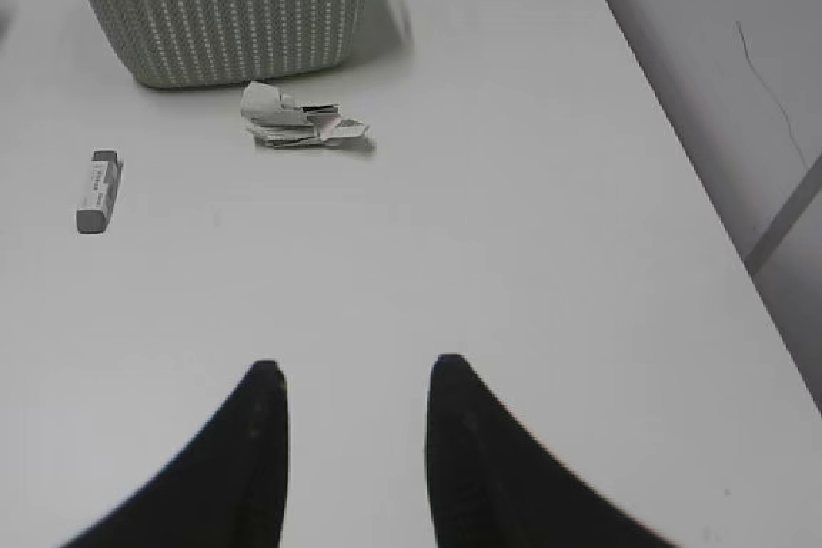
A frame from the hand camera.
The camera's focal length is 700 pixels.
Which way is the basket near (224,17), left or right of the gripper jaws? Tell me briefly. The answer is left.
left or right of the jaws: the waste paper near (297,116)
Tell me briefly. The waste paper? left.
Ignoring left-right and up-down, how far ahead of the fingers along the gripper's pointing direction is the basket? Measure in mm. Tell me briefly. Around 408 millimeters to go.
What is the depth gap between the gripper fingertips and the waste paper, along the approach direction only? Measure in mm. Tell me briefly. Roughly 381 millimeters.
